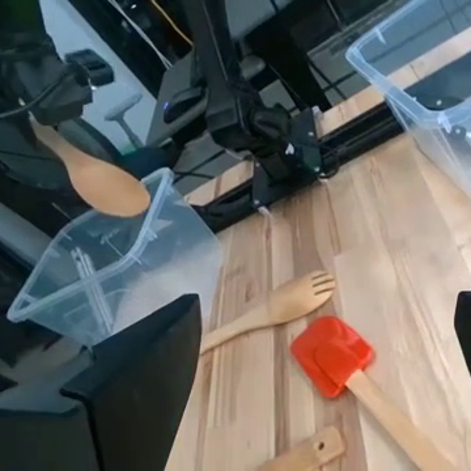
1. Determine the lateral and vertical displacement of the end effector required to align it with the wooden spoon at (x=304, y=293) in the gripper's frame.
Left 1 millimeter, down 183 millimeters
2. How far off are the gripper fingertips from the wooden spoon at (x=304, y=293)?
Approximately 390 millimeters
